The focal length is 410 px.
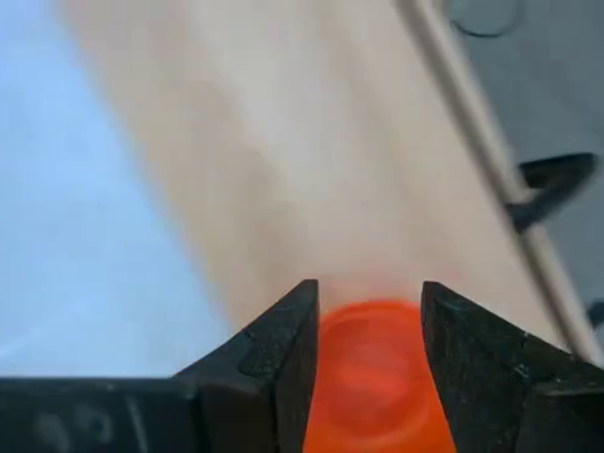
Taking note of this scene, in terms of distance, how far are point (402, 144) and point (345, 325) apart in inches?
4.89

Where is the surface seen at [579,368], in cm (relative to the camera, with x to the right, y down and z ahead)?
(4.2, 2.1, 5.7)

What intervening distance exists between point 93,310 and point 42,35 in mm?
200

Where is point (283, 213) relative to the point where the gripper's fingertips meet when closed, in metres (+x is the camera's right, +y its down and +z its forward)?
(-0.030, -0.027, 0.153)

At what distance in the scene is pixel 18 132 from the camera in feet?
0.990

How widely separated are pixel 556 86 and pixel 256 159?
1.297m

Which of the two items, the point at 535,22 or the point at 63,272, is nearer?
the point at 63,272

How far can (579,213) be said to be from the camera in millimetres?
1188

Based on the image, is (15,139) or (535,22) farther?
(535,22)

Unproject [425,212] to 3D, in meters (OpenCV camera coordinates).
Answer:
(0.083, -0.010, 0.265)

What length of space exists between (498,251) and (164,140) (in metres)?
0.231

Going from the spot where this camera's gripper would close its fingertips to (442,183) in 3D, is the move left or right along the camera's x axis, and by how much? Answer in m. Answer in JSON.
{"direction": "right", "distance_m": 0.076}

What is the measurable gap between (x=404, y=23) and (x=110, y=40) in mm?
187

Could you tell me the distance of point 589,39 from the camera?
1194 millimetres

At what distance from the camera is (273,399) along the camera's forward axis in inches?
2.38

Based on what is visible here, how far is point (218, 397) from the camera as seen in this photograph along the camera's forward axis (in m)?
0.042

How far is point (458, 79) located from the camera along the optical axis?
0.273m

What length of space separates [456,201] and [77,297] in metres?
0.276

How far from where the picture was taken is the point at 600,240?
1194 mm

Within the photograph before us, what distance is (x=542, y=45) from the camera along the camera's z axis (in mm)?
1187

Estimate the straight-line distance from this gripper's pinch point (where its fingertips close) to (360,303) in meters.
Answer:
0.159

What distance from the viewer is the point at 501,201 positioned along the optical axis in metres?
0.270

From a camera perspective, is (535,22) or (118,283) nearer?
(118,283)

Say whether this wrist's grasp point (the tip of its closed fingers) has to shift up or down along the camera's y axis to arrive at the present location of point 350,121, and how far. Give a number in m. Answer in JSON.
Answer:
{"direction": "up", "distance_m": 0.087}

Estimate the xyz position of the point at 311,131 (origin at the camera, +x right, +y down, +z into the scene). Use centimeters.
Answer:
(0.7, -6.1, 26.2)
